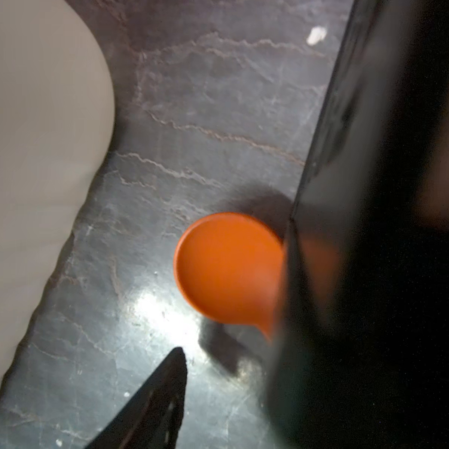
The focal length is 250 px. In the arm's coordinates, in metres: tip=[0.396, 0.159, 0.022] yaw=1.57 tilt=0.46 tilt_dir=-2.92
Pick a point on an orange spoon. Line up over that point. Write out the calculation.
Orange spoon: at (228, 253)
Where the gripper would land: (266, 351)
Error right in the picture ≈ -0.012 m
Error up in the picture ≈ 0.040 m
Picture right, in the arm's axes = (cos(yaw), sin(yaw)) = (cos(1.57), sin(1.57)) = (0.001, 1.000)
Picture up, in the arm's axes = (-sin(yaw), cos(yaw)) = (-1.000, 0.001)
Move = error right × picture right + error up × picture up = -0.012 × (0.001, 1.000) + 0.040 × (-1.000, 0.001) = (-0.040, -0.012) m
Target = tip + move = (0.396, 0.159) + (-0.040, -0.012) = (0.356, 0.147) m
Length of the move = √((-0.040)² + (-0.012)²) = 0.042 m
Already lined up (within 0.02 m)? 0.042 ≥ 0.02, so no
